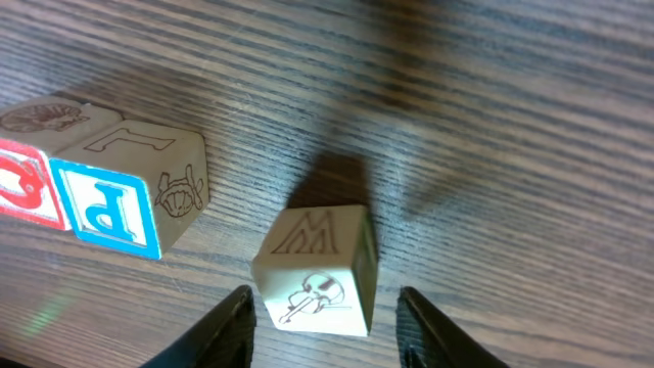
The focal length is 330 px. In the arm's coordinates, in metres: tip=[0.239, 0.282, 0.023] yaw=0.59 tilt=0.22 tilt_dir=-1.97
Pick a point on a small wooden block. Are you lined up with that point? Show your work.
Small wooden block: pixel (314, 264)
Where the gripper would land: (323, 304)
Gap right in the picture ≈ -0.003 m
Gap up in the picture ≈ 0.014 m
Picture right, in the arm's axes = (cos(yaw), sin(yaw)) = (cos(0.59), sin(0.59)) = (0.831, 0.556)
Picture up, in the arm's axes = (-sin(yaw), cos(yaw)) = (-0.556, 0.831)
Move = gap right × picture right + gap up × picture up = -0.003 × (0.831, 0.556) + 0.014 × (-0.556, 0.831) = (-0.010, 0.010) m
Goal = tip + move = (0.239, 0.282) + (-0.010, 0.010) = (0.229, 0.292) m
Distance to move = √((-0.010)² + 0.010²) = 0.014 m
Lined up (within 0.02 m)? 0.014 < 0.02, so yes
